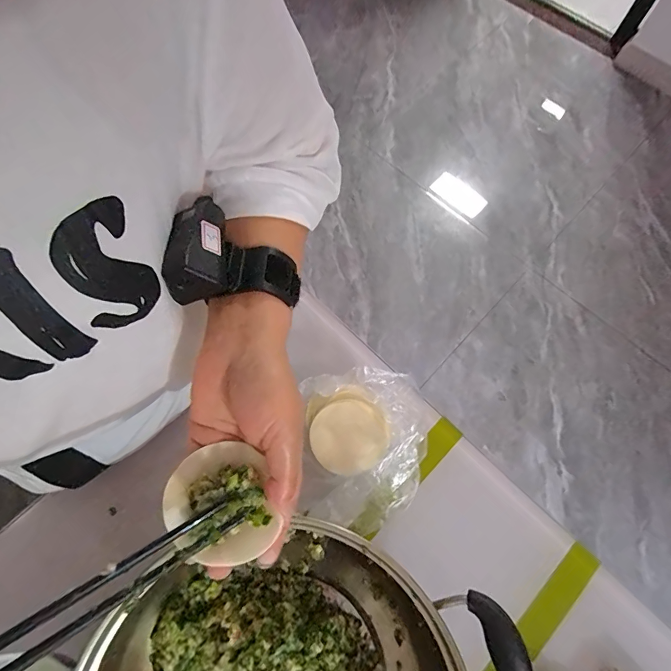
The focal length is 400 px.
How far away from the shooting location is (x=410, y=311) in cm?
127.3

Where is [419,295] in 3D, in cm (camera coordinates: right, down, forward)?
(27.2, -12.9, 128.5)

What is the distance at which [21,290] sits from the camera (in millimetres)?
173

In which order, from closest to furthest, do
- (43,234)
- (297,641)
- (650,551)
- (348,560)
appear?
(43,234)
(297,641)
(348,560)
(650,551)

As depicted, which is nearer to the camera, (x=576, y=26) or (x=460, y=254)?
(x=460, y=254)

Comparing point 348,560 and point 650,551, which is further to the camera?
point 650,551

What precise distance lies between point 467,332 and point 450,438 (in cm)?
83.1

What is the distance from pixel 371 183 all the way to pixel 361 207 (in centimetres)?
11.3

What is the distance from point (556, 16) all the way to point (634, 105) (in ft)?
1.970

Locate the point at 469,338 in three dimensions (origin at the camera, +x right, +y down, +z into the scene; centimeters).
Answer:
(42.0, 1.0, 125.4)

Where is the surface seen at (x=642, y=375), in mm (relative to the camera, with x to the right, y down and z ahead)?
(937, 122, 1220)

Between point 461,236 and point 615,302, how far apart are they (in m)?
0.532

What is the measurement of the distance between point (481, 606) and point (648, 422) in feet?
3.824

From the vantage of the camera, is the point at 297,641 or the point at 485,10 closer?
the point at 297,641

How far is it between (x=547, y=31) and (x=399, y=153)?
891 millimetres

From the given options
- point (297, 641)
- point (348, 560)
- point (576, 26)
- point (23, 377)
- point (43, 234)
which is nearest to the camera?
point (43, 234)

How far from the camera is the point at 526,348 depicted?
4.085 ft

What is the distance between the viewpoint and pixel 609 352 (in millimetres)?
1253

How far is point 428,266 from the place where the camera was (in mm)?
1333

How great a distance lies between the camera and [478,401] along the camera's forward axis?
1218 mm

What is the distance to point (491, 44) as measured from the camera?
1670 mm

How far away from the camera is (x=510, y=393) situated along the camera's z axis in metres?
1.196

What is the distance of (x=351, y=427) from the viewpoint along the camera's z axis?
41.2 centimetres
